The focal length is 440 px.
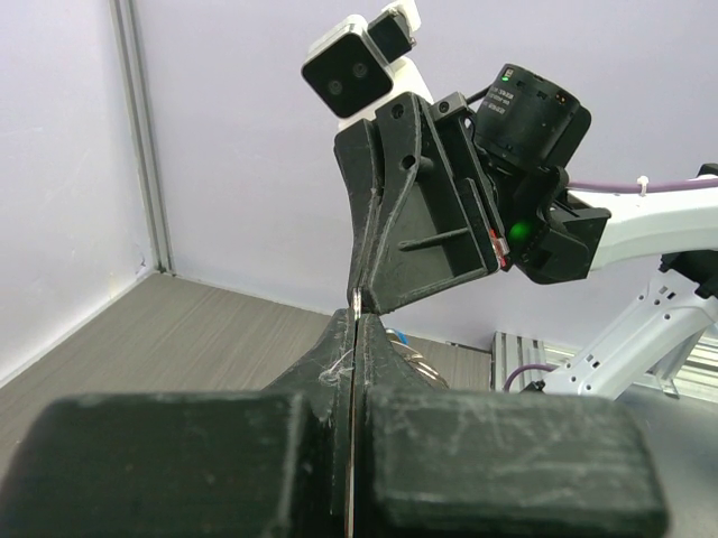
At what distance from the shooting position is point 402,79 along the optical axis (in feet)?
0.809

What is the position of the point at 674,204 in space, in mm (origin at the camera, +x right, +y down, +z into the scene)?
(253, -53, 349)

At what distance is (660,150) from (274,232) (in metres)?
0.652

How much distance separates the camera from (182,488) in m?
0.030

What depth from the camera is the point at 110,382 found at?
66.0 centimetres

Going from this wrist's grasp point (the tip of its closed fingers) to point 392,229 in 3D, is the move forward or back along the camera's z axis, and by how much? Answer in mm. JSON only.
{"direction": "forward", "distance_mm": 41}

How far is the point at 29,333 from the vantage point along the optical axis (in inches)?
27.24

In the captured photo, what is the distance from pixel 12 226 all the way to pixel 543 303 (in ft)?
2.834

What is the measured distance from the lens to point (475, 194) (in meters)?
0.216

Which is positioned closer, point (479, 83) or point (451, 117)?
point (451, 117)

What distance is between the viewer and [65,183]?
69.8 cm

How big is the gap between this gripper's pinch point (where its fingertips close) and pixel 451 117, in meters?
0.131

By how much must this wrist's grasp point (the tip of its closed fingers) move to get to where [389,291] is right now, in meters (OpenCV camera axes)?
(0.015, -0.008, 0.029)

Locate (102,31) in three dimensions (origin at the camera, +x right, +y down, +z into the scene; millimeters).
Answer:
(-413, -385, 700)

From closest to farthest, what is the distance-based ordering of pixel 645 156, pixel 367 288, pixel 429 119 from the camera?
pixel 367 288
pixel 429 119
pixel 645 156

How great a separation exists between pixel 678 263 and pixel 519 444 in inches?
20.64

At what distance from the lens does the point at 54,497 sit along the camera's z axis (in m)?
0.030

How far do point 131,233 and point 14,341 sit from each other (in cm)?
28.4

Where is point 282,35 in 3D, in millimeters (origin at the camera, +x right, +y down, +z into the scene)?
(-121, -369, 683)

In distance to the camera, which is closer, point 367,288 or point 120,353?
point 367,288

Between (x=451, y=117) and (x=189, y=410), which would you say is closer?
(x=189, y=410)

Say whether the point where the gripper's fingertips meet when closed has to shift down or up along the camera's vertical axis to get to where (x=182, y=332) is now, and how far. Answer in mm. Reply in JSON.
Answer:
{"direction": "down", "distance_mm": 91}

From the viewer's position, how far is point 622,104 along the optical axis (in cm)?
61.0

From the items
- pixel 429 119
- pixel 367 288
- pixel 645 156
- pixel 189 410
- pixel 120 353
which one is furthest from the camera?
pixel 120 353

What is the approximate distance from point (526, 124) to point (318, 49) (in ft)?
0.434

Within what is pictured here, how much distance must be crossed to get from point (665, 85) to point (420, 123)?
563 mm

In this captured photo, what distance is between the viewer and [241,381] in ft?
2.259
